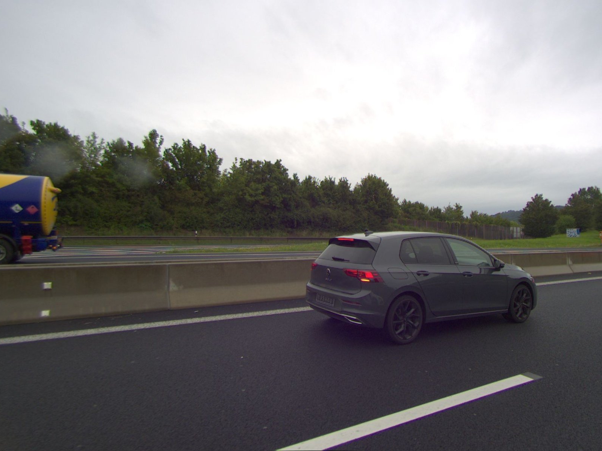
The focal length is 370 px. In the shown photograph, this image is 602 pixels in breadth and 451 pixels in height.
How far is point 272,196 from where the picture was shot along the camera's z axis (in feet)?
169

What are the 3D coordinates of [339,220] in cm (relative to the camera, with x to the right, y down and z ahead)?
(629, -72, 6013)

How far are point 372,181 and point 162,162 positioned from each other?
37.4 metres

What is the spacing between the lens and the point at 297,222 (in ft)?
183

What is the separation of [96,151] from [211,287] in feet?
131

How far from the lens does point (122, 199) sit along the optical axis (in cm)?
4081

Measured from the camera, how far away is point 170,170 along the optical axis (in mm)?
46119

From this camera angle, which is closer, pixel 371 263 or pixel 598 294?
pixel 371 263

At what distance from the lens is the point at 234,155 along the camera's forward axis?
54.3 metres

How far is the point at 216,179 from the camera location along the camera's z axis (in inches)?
1987

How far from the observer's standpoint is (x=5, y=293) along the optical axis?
227 inches

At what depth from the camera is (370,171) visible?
6809 cm

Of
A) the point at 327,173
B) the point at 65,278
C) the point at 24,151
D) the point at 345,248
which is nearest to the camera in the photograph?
the point at 345,248

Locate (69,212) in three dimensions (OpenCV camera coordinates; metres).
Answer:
(-9.04, -0.48, 14.89)

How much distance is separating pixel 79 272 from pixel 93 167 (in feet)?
131

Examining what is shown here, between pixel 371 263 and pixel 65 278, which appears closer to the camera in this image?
pixel 371 263

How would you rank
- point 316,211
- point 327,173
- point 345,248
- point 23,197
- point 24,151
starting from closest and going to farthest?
point 345,248, point 23,197, point 24,151, point 316,211, point 327,173

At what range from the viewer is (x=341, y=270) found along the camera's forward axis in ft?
14.6

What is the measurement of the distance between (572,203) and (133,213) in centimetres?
8475

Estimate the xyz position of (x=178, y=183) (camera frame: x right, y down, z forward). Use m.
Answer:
(-14.71, -4.80, 45.25)

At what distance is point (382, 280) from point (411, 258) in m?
0.67

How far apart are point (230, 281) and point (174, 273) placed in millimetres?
1083

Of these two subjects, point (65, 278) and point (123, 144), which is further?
point (123, 144)
